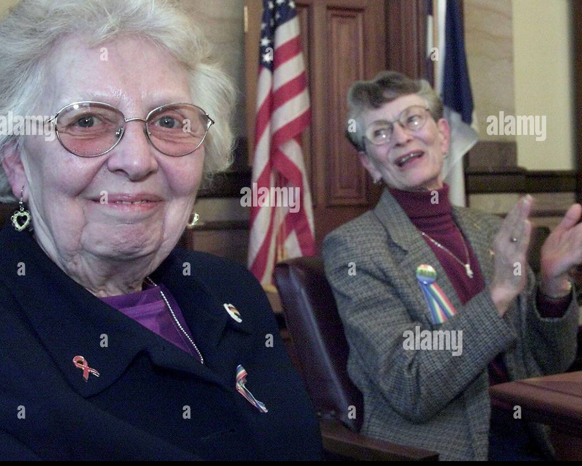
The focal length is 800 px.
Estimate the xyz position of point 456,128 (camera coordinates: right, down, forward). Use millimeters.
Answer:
(941, -594, 4555)

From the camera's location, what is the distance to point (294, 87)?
13.6ft

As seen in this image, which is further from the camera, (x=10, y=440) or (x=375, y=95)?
(x=375, y=95)

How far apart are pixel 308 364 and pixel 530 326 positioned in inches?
25.6

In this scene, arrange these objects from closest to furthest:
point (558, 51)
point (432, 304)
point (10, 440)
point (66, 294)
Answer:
point (10, 440)
point (66, 294)
point (432, 304)
point (558, 51)

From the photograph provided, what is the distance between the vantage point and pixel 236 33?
438 centimetres

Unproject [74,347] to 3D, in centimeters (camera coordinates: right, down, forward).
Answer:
(-31, 17, 115)

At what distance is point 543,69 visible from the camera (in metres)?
5.74

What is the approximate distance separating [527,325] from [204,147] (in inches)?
49.9

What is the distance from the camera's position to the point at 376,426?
208cm

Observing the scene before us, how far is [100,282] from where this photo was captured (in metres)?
1.29

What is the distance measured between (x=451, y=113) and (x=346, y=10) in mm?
1077

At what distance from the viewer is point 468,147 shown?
4444mm

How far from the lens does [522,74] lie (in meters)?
5.69

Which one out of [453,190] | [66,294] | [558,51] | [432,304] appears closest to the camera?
[66,294]

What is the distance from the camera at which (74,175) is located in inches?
47.0

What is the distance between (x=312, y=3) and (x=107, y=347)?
415 centimetres

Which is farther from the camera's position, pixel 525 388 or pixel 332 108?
pixel 332 108

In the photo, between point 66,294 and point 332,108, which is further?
point 332,108

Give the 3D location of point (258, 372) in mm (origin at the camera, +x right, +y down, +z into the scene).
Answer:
(-58, 246, 1413)

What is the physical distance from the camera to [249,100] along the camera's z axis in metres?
4.58

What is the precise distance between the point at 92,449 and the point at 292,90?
3.26 metres

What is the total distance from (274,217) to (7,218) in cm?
138
